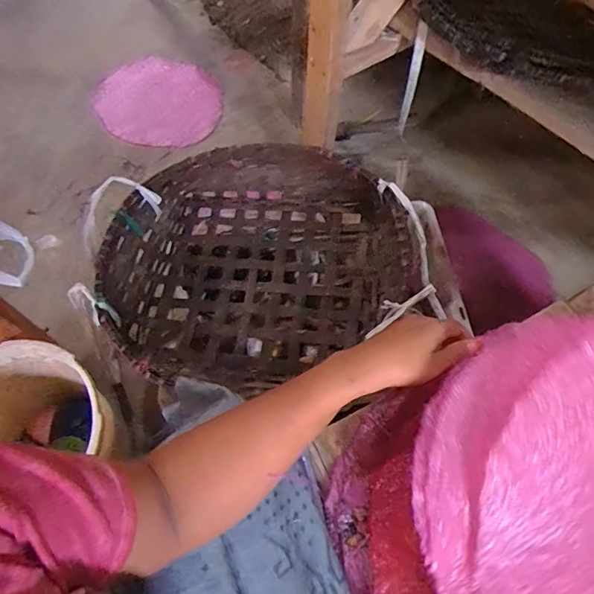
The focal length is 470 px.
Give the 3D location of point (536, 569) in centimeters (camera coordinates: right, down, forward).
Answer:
(18.2, 20.6, 35.3)

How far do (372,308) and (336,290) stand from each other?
0.074 m

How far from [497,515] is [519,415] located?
3.08 inches

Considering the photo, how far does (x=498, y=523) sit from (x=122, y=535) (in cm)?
28.1

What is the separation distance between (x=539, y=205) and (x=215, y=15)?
3.807 feet

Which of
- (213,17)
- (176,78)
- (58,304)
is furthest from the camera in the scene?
(213,17)

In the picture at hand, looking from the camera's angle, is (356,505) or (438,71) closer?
(356,505)

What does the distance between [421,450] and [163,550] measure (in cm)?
22.8

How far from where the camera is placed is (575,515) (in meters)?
0.370

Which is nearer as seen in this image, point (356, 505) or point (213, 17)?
point (356, 505)

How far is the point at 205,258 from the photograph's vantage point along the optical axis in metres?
0.781

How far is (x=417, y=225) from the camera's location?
70.1 centimetres

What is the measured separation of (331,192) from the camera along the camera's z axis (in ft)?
2.673

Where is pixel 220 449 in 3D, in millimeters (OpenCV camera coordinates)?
(-67, 134, 410)

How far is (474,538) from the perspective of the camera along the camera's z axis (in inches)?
13.97

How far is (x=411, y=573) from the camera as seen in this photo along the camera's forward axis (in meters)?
0.424

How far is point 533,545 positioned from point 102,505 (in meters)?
0.322

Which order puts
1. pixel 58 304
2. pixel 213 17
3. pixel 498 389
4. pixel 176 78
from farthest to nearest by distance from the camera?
pixel 213 17 → pixel 176 78 → pixel 58 304 → pixel 498 389

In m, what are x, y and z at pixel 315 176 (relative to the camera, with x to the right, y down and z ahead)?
(0.032, -0.211, 0.813)

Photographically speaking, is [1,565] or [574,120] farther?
[574,120]

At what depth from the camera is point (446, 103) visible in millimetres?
1143

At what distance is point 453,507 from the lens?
36.0 cm

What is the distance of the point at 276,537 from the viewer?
1.409ft
